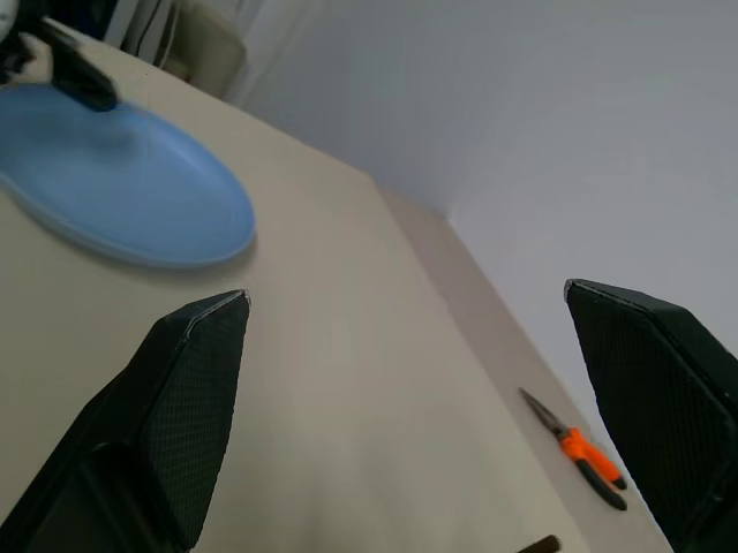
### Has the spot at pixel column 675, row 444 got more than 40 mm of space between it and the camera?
Yes

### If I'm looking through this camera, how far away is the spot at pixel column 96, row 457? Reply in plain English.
Seen from the camera, the spot at pixel column 96, row 457 lies at a depth of 55 mm.

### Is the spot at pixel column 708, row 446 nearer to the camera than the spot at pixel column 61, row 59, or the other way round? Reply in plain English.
Between the spot at pixel column 61, row 59 and the spot at pixel column 708, row 446, the lens is nearest to the spot at pixel column 708, row 446.

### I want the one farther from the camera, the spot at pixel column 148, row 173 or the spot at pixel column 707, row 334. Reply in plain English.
Of the two, the spot at pixel column 148, row 173 and the spot at pixel column 707, row 334, the farther is the spot at pixel column 148, row 173.

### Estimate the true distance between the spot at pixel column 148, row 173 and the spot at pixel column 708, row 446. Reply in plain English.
The distance of the spot at pixel column 148, row 173 from the spot at pixel column 708, row 446 is about 388 mm.

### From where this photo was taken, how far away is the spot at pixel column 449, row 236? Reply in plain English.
The spot at pixel column 449, row 236 has a depth from the camera of 790 mm.

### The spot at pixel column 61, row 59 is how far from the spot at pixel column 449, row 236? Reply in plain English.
The segment joining the spot at pixel column 449, row 236 and the spot at pixel column 61, row 59 has a length of 609 mm.

